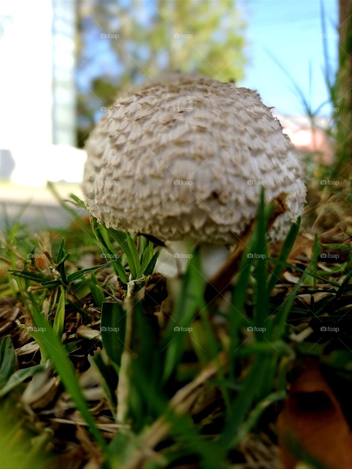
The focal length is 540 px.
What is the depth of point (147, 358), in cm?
16.3
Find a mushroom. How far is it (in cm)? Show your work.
Position in the image: (189, 166)
Opposite edges: (88, 161), (300, 174)
Size in the image = √((300 - 88)² + (174 - 161)²) = 212 px
Actual size ≈ 7.7 cm
Distance = focal length × actual size / size in the image = 540 × 7.7 / 212 = 19.6 cm
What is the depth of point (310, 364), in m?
0.180
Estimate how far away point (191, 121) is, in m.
0.193
